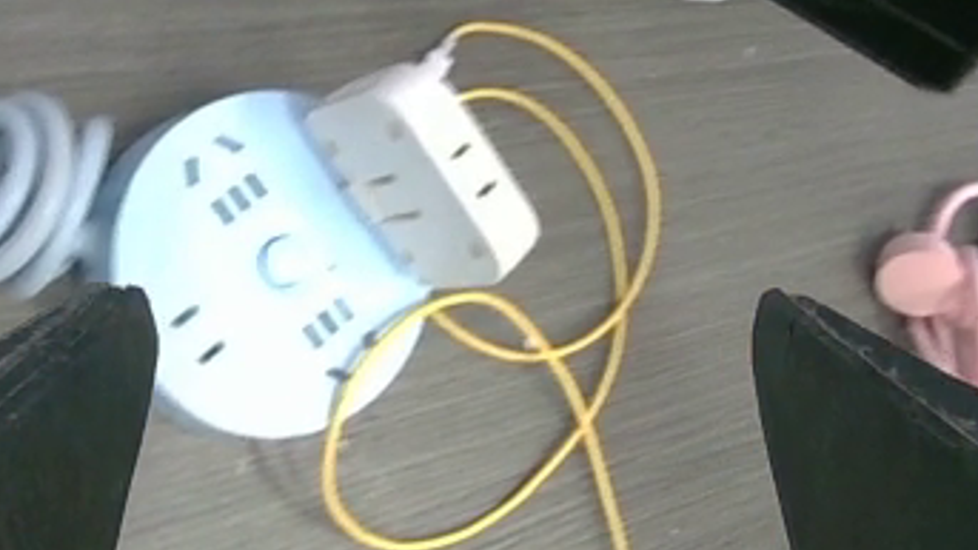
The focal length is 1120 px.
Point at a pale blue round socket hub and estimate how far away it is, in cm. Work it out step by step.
Pixel: (223, 212)
Edges: (161, 129), (330, 410)
Span in pixels = √((330 − 161)² + (410 − 129)²) = 328 px
Actual span ≈ 9.3 cm
Distance = focal length × actual span / span in pixels = 1120 × 9.3 / 328 = 31.8 cm
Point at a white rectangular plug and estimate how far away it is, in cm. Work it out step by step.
Pixel: (412, 155)
Edges: (360, 83), (500, 281)
Span in pixels = √((500 − 360)² + (281 − 83)²) = 242 px
Actual span ≈ 6.5 cm
Distance = focal length × actual span / span in pixels = 1120 × 6.5 / 242 = 30.1 cm
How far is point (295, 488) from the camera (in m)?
0.345
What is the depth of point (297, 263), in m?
0.323
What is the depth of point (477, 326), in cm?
39.0
